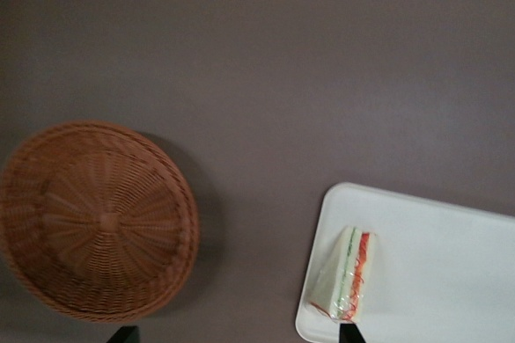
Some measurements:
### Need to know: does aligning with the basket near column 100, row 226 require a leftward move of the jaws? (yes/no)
Yes.

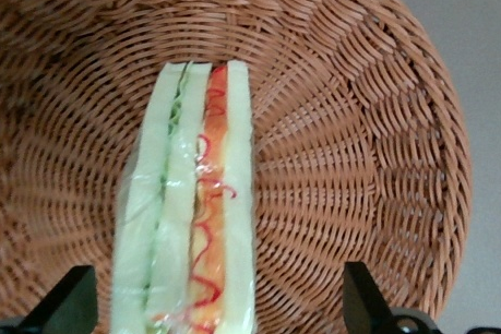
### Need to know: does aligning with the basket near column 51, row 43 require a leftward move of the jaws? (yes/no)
Yes.

